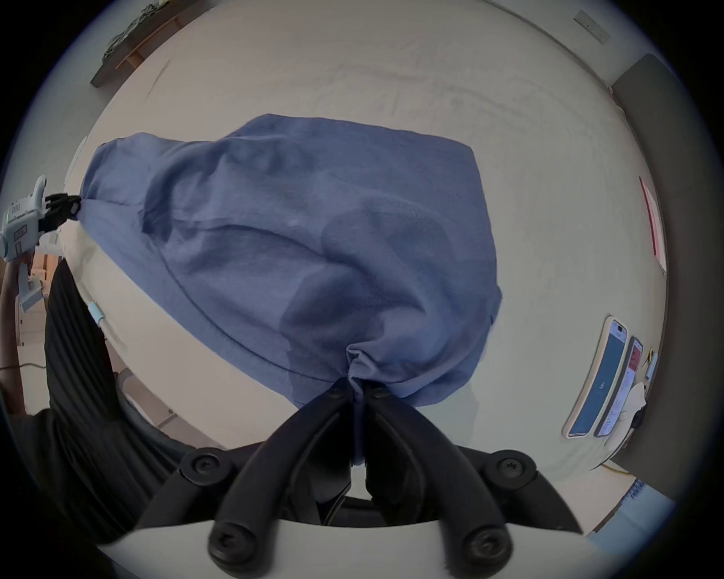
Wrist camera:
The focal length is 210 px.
> Looking at this photo, what's the depth of the surface at column 536, row 228? I need it in inches. Answer in JSON.
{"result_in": 5.4}
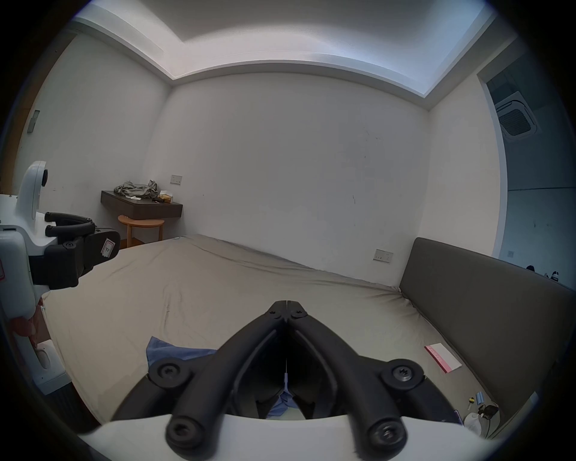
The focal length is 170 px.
> Looking at this photo, what's the depth of the surface at column 213, row 262? I need it in inches. Answer in JSON.
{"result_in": 40.6}
